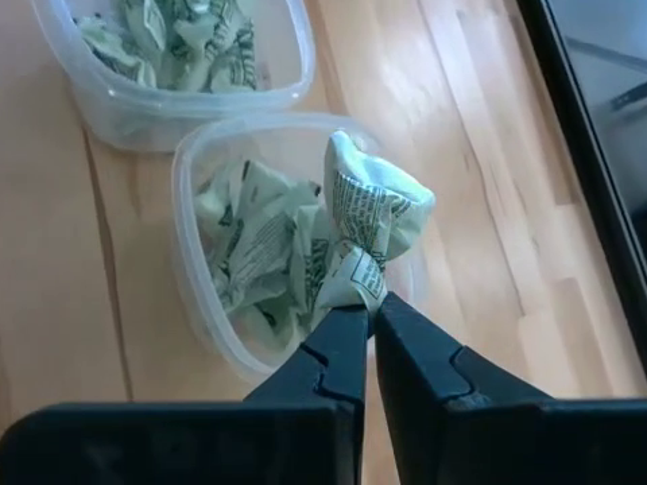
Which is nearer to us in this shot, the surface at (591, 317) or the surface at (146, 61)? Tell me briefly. The surface at (146, 61) is the nearer one.
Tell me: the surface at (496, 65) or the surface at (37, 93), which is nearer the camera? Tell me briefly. The nearer one is the surface at (37, 93).
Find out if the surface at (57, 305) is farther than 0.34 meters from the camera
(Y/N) N
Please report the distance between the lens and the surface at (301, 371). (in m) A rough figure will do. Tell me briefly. About 0.07 meters.
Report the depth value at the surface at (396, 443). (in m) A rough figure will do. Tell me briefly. Close to 0.09 meters.
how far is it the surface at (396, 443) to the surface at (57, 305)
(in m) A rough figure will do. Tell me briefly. It comes to 0.12 meters.
